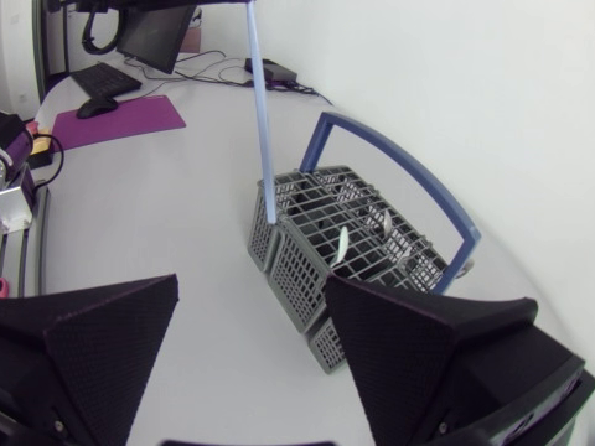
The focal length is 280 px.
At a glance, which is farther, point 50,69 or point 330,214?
point 50,69

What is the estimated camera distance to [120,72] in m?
0.778

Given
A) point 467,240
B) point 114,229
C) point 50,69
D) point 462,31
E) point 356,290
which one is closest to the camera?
point 356,290

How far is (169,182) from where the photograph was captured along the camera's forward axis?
45.7 centimetres

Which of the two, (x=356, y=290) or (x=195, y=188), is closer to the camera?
(x=356, y=290)

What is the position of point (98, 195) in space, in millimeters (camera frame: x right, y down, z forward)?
(-333, -45, 389)

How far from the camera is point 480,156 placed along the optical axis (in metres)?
0.607

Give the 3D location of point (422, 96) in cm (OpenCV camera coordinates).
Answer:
(36.7, -35.0, 69.1)

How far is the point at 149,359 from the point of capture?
0.262ft

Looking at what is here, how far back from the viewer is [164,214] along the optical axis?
401 mm

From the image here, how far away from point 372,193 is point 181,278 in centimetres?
26.8

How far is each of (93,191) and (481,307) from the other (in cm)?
52.3

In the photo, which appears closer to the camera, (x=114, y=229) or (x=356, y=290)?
(x=356, y=290)

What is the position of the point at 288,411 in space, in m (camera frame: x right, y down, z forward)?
(-0.002, 0.201, 0.252)

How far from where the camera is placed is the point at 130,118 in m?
0.591

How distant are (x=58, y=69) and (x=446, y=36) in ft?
15.827

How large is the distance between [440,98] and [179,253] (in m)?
0.734

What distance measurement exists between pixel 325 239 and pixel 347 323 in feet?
0.597

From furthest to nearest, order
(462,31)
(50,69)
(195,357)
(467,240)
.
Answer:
(50,69) > (462,31) > (195,357) > (467,240)

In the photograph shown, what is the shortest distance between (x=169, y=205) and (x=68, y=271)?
195 mm

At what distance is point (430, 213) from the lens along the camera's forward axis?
0.599 metres

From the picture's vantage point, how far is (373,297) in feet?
0.265

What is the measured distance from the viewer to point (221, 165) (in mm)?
530
